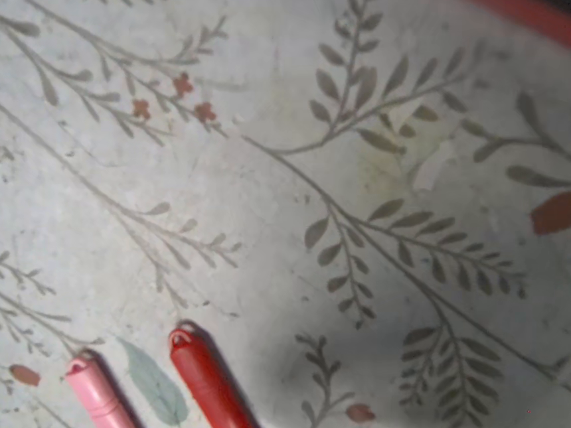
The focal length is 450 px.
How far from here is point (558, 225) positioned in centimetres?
8.6

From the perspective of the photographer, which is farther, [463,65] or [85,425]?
[85,425]

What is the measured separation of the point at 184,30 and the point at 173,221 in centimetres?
3.6

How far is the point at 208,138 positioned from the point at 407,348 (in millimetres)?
60

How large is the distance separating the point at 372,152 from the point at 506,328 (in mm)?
46

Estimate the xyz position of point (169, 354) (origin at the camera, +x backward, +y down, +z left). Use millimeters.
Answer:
(-108, 32, 28)

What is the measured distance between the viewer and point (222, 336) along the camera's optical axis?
104mm

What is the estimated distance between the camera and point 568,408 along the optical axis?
0.097m

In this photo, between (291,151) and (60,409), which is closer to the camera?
(291,151)

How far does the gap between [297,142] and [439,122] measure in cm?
2.7

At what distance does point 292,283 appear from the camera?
98mm

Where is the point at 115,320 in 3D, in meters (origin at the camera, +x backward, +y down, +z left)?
(-0.107, 0.024, 0.041)

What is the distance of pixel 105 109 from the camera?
0.092m

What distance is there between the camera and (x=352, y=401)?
104 mm

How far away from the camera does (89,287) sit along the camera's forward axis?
105 mm

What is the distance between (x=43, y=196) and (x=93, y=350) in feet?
0.122

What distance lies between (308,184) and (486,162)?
34 millimetres

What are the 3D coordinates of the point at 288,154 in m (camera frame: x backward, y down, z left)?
(-0.089, -0.011, -0.001)

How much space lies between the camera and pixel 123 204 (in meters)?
0.098

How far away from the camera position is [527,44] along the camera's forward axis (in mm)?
78

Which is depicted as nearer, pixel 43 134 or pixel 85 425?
pixel 43 134
